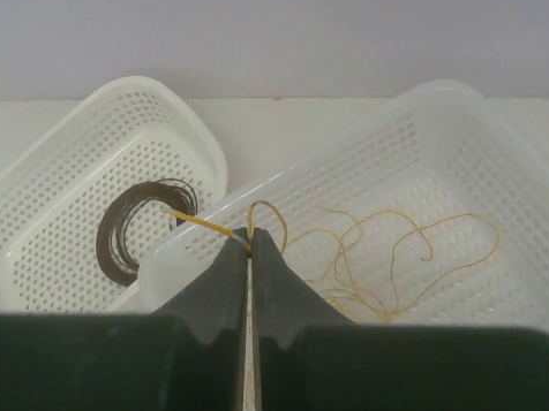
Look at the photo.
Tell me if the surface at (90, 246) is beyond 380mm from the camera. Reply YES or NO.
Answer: YES
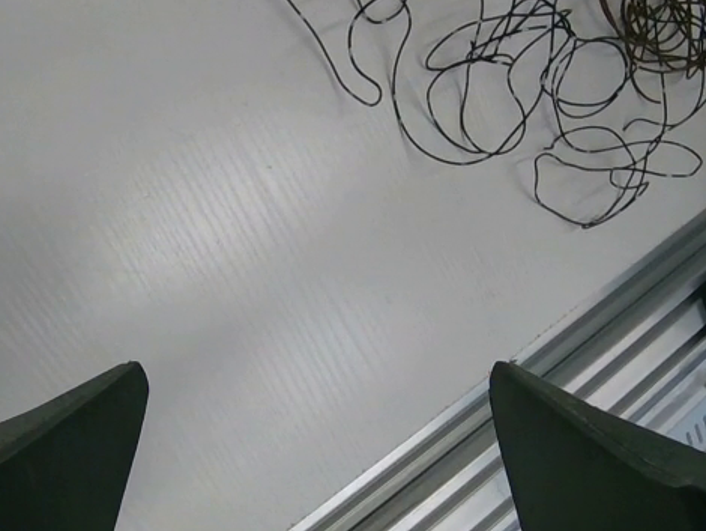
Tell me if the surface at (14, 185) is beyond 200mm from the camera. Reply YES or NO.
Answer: YES
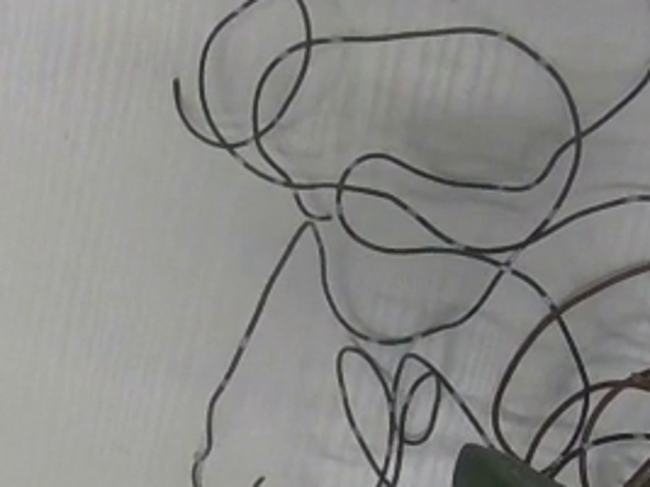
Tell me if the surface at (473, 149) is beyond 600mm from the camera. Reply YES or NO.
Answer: NO
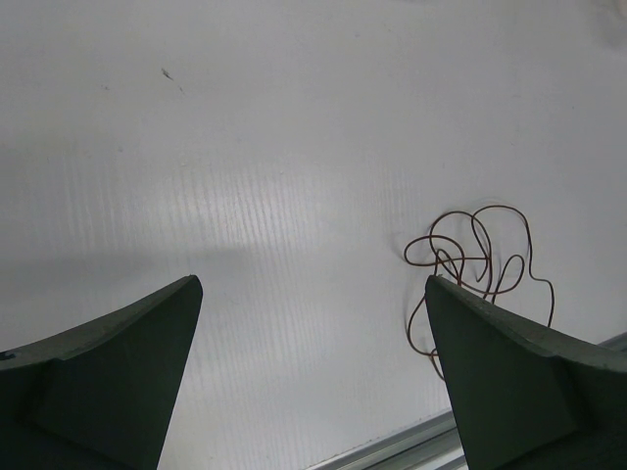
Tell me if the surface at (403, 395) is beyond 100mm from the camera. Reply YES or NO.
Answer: YES
